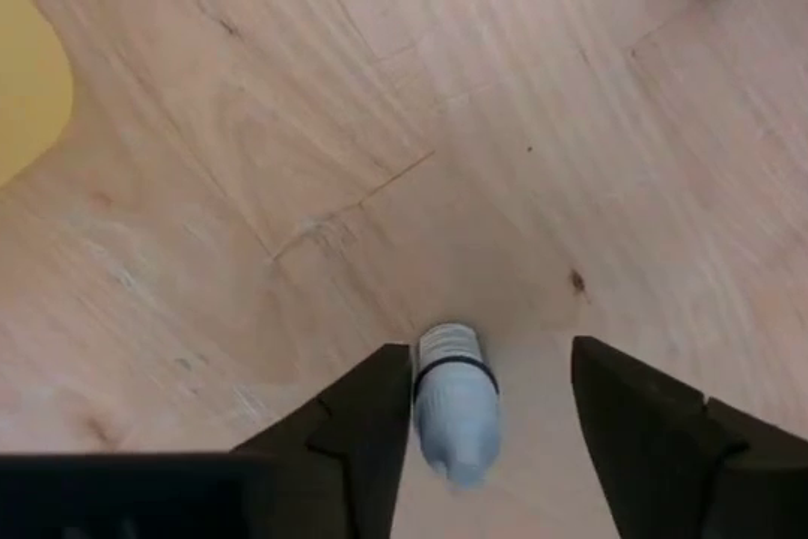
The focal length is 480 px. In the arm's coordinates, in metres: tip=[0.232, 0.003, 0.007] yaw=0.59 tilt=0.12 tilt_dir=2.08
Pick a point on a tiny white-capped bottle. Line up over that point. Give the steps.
Tiny white-capped bottle: pixel (455, 382)
Spot straight below the gripper: (493, 353)
Offset right in the picture ≈ -0.009 m
Offset up in the picture ≈ 0.003 m
Picture right, in the arm's axes = (cos(yaw), sin(yaw)) = (cos(0.59), sin(0.59)) = (0.831, 0.556)
Picture up, in the arm's axes = (-sin(yaw), cos(yaw)) = (-0.556, 0.831)
Move = offset right × picture right + offset up × picture up = -0.009 × (0.831, 0.556) + 0.003 × (-0.556, 0.831) = (-0.009, -0.003) m
Goal = tip + move = (0.232, 0.003) + (-0.009, -0.003) = (0.223, 0.000) m
Length of the move = √((-0.009)² + (-0.003)²) = 0.009 m
Already lined up (within 0.02 m)? 0.009 < 0.02, so yes
